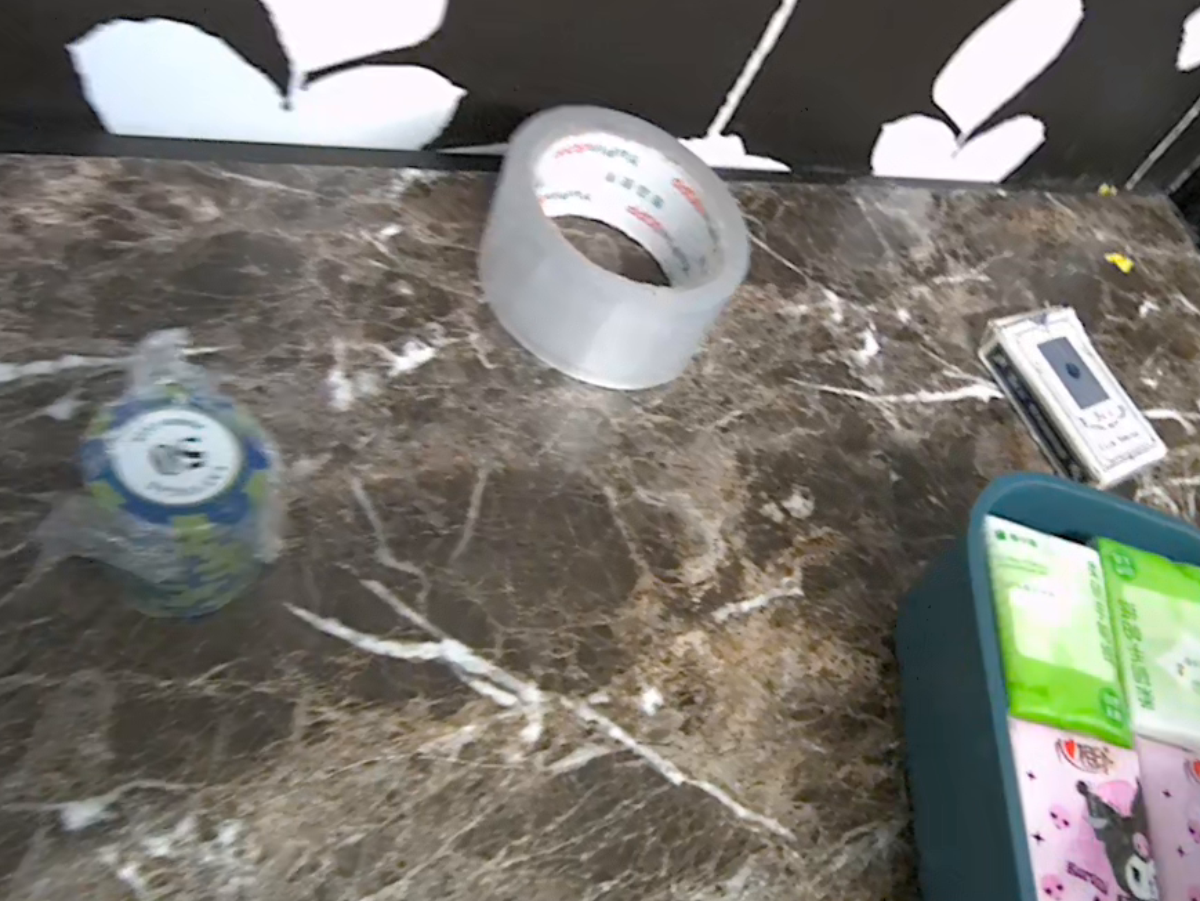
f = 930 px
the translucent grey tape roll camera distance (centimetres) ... 38
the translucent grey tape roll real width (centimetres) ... 9
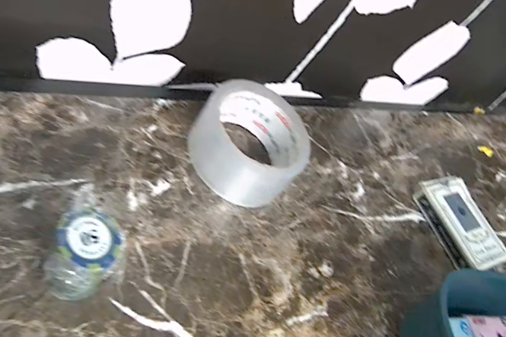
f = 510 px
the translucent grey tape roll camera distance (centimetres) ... 48
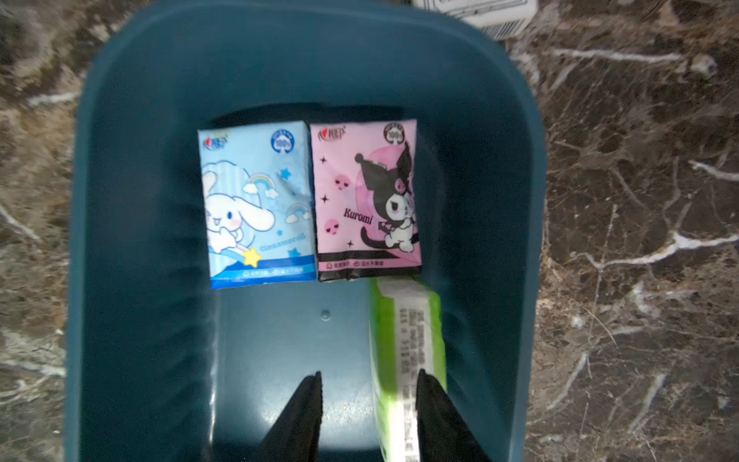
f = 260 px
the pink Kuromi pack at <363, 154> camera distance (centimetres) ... 12
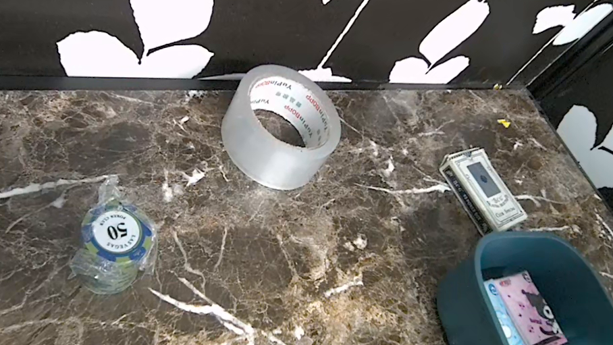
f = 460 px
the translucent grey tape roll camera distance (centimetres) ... 42
